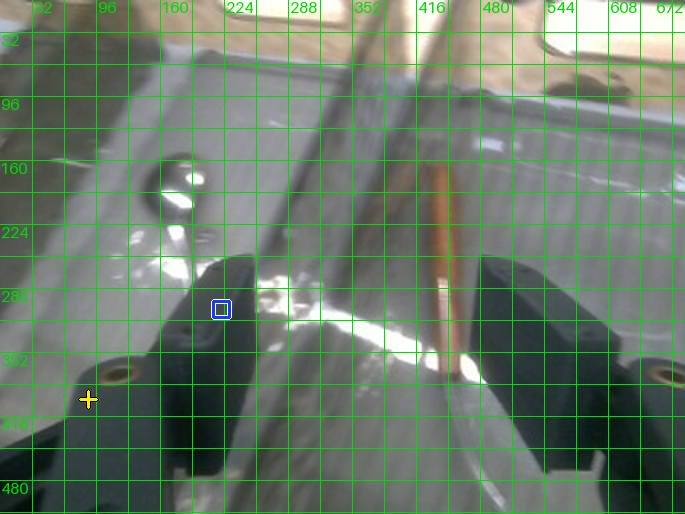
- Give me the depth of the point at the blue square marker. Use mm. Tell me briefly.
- About 77 mm from the camera.
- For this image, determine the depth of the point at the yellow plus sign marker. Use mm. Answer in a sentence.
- I'd say 60 mm.
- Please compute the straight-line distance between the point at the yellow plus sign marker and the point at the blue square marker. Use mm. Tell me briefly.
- About 24 mm.
